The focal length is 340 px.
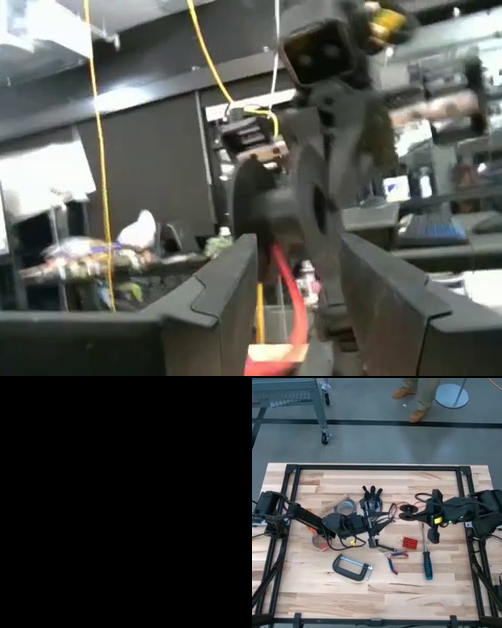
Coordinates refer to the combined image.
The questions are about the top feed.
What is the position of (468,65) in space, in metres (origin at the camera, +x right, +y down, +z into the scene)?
(0.135, -0.076, 0.206)

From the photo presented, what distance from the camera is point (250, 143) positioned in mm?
264

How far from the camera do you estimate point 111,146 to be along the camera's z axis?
3.69m

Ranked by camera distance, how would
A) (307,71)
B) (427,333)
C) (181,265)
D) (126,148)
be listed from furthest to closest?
(126,148) > (181,265) > (307,71) > (427,333)

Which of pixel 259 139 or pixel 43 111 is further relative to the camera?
pixel 43 111

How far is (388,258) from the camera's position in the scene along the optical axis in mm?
82

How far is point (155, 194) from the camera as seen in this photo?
3571 mm

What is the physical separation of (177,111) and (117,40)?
1051mm

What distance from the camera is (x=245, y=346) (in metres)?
0.08

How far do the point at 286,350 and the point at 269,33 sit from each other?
3182mm

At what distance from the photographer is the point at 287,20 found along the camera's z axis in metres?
0.24

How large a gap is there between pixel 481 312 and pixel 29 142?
4606 millimetres

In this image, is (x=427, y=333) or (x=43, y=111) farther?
(x=43, y=111)

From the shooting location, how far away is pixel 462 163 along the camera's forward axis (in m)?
3.05

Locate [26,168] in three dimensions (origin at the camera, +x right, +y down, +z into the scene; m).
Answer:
(-2.486, -0.214, 3.788)

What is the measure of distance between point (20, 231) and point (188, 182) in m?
2.15

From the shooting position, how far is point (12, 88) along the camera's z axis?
392.3cm

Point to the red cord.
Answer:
(297,308)
